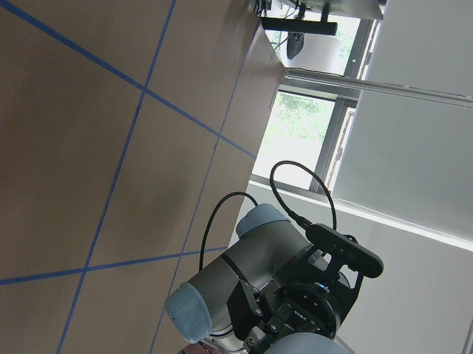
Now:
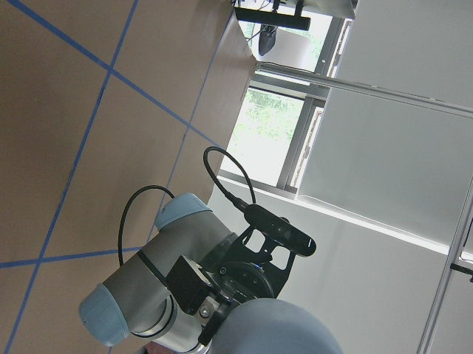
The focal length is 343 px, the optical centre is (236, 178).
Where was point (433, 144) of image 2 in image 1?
out of view
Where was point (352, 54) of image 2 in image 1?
[384, 52]
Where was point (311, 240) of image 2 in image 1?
moved
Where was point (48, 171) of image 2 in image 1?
[91, 187]
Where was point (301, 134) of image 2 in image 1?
[333, 134]
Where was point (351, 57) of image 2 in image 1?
[382, 56]
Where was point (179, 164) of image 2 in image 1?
[212, 173]
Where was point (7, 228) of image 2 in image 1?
[57, 241]
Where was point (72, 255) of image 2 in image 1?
[114, 263]
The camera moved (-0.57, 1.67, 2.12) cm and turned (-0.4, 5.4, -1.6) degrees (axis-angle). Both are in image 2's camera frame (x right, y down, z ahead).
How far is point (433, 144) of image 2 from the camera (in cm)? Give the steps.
Same point in image 1: out of view, so can't triangulate
Depth ≈ 226.9 cm
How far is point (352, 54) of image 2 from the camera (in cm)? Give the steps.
Same point in image 1: (384, 52)
Lens distortion: small
With the camera's turn undone = (384, 52) rotated by (0.4, -5.4, 1.6) degrees = (351, 57)
Parallax in y = 57 - 54 = 3 px, too small to triangulate
Depth ≈ 247.7 cm
